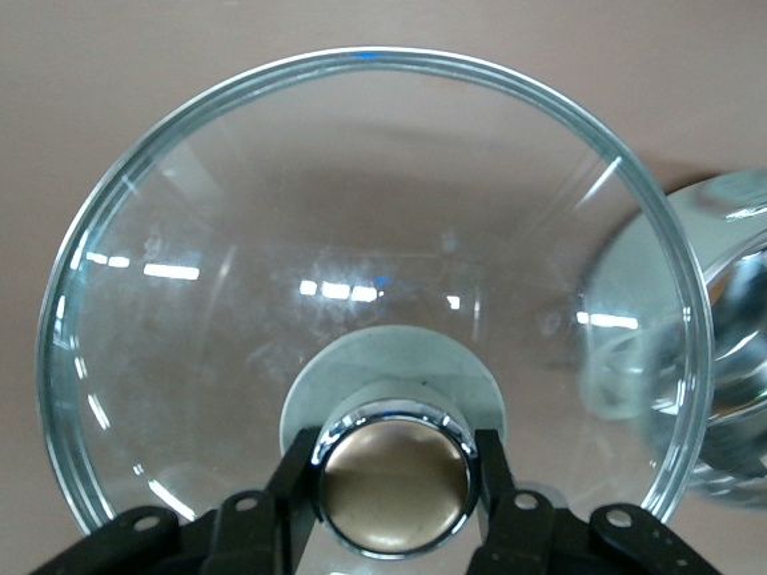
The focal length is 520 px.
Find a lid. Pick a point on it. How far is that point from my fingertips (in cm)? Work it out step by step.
Where the fingertips would meet: pixel (397, 456), depth ≈ 16.4 cm
Lid: pixel (344, 192), depth ≈ 38.9 cm
Forward = object depth - fingertip depth = 38.9 - 16.4 = 22.5 cm
Right of the fingertips ≈ -5.4 cm
Down from the fingertips ≈ -11.4 cm
Total distance = √(forward² + right² + down²) = √(22.5² + (-5.4)² + (-11.4)²) = 25.8 cm
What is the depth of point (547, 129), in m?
0.393
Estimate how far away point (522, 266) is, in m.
0.413
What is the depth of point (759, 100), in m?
0.427
